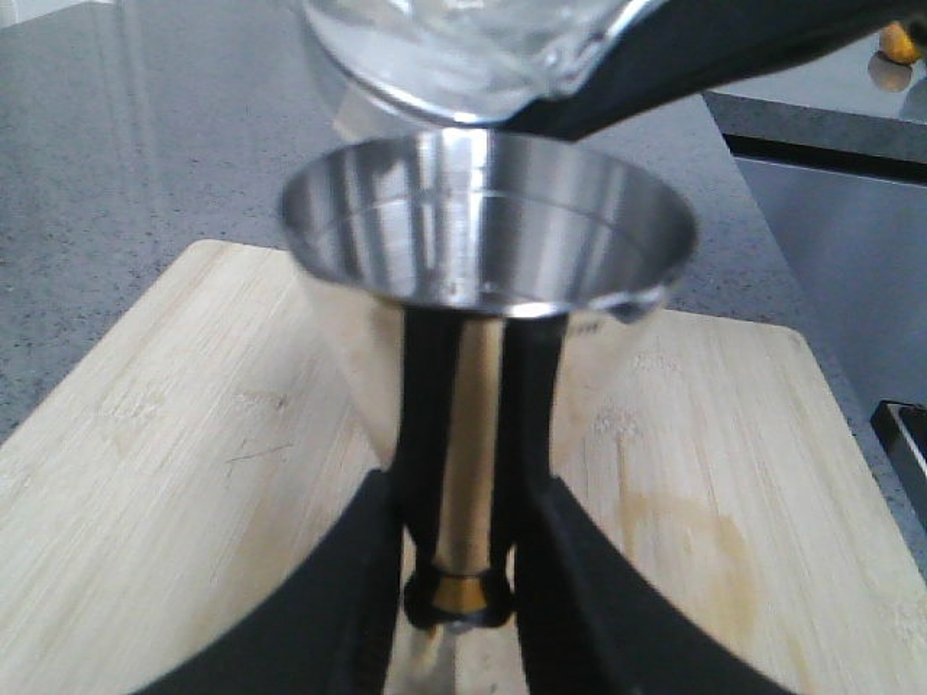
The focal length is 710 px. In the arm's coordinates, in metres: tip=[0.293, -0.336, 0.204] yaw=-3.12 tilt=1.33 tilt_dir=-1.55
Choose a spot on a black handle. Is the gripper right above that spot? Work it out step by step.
Black handle: at (690, 47)
Spot straight below the gripper: (449, 638)
Error right in the image ≈ 0.027 m
Error up in the image ≈ 0.024 m
Image right, in the arm's axes = (cos(yaw), sin(yaw)) = (cos(-3.12), sin(-3.12)) = (-1.000, -0.022)
Image up, in the arm's axes = (-sin(yaw), cos(yaw)) = (0.022, -1.000)
Move = error right * image right + error up * image up = 0.027 * (-1.000, -0.022) + 0.024 * (0.022, -1.000) = (-0.026, -0.025) m
Goal = tip + move = (0.293, -0.336) + (-0.026, -0.025) = (0.267, -0.361) m
Length of the move = sqrt((-0.026)^2 + (-0.025)^2) = 0.036 m
Lined up (within 0.02 m)? 0.036 >= 0.02, so no
